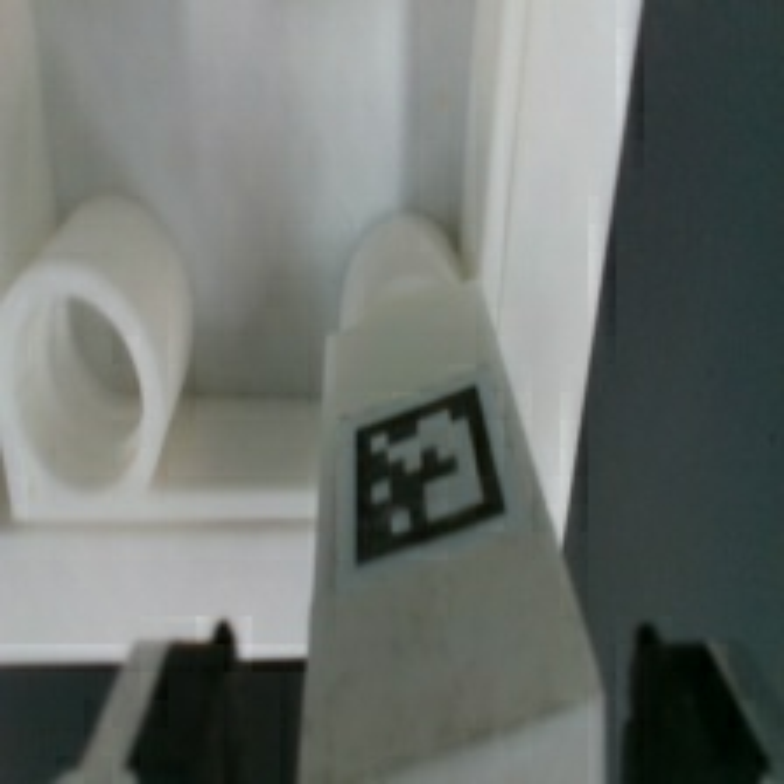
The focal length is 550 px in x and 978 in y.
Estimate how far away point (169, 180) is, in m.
0.13
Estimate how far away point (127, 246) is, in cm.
11.7
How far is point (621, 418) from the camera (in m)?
0.16
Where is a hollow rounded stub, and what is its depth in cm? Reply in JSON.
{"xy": [407, 253], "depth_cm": 12.1}
